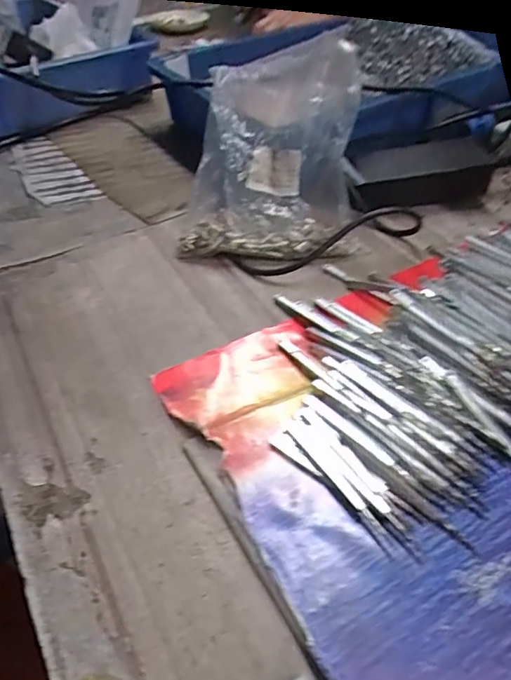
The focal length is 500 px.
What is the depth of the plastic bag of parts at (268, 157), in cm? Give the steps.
Edges: (286, 48), (286, 260)
True span ≈ 19.4 cm
Span in pixels = 260 - 48 = 212 px
Distance = focal length · true span / span in pixels = 500 · 19.4 / 212 = 45.8 cm
